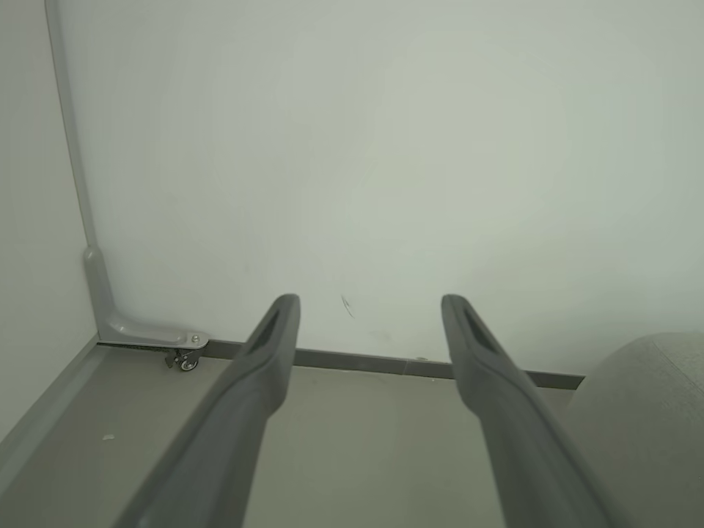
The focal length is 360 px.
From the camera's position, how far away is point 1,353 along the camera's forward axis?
0.511m

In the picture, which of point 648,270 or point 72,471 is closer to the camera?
point 72,471

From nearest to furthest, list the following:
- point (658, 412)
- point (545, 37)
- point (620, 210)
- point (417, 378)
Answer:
point (658, 412)
point (545, 37)
point (620, 210)
point (417, 378)

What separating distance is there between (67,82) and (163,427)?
23.94 inches

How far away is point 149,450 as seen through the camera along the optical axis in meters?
0.611

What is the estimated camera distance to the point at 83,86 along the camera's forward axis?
606 millimetres

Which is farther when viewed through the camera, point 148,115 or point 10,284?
point 148,115

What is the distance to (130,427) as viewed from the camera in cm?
64.6

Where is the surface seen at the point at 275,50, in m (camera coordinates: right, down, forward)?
(-0.120, -0.336, 0.580)

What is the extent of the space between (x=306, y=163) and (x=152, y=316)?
481 millimetres

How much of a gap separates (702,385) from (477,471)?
1.341 feet

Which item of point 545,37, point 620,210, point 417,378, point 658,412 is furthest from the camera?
point 417,378

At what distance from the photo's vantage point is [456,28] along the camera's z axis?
552 millimetres

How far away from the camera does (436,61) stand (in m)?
0.576

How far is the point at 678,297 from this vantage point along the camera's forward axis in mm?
770

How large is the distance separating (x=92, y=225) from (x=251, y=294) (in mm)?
320

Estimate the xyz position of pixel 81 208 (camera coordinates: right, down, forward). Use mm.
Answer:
(-489, -100, 671)

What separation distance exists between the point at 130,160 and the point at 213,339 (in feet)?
1.312

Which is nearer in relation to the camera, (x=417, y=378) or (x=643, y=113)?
(x=643, y=113)

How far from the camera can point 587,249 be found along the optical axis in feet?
2.362

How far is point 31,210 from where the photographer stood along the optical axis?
55.4 cm

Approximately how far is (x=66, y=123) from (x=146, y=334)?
406 millimetres

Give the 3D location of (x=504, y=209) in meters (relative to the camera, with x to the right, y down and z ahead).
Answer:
(0.299, -0.108, 0.686)
